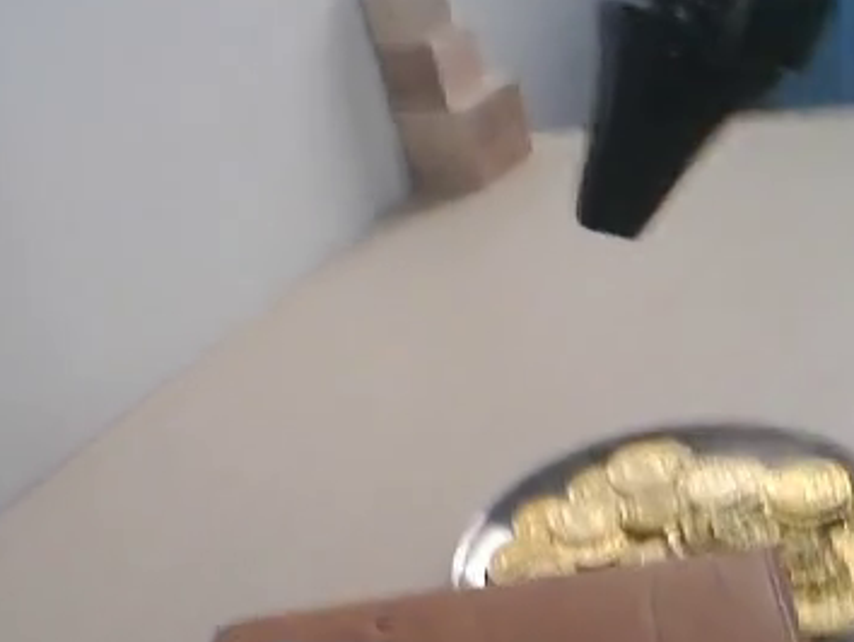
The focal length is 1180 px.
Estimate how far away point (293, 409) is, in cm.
80.2
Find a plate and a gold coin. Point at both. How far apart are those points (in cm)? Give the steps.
Plate: at (773, 445), depth ≈ 57.9 cm
Gold coin: at (650, 464), depth ≈ 59.8 cm
Difference in the image plane ≈ 5.5 cm
Depth difference = 59.8 − 57.9 = 1.9 cm
Straight-line distance = √(difference in the image plane² + depth difference²) = √(5.5² + 1.9²) = 5.8 cm
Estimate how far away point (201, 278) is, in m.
0.923
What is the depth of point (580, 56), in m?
1.299
